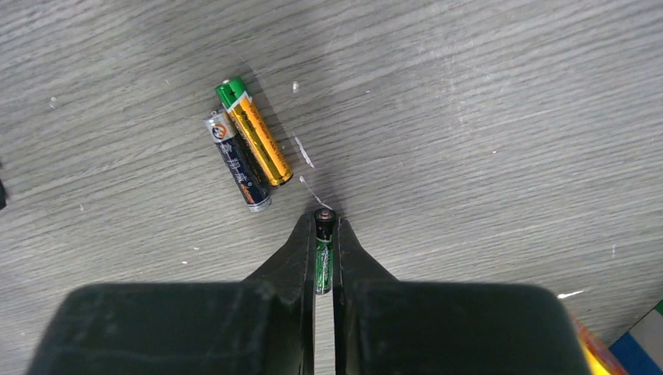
The purple-blue battery at 228,141 is out of line with the gripper, and to fix that it must be moved in the image to the right.
The purple-blue battery at 228,141 is the target; the vertical direction the small dark green cylindrical battery at 325,215 needs to travel in the image is up.
